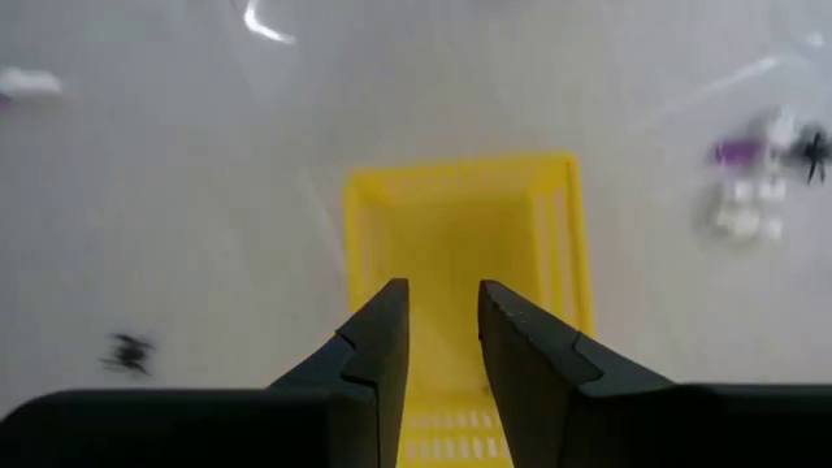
Question: Is the right half of the image free of the black spider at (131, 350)? Return JSON.
Answer: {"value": "yes"}

Question: If an object at the centre and the black spider were listed from left to right, would the black spider be listed before or after the centre object? Return JSON.
Answer: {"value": "before"}

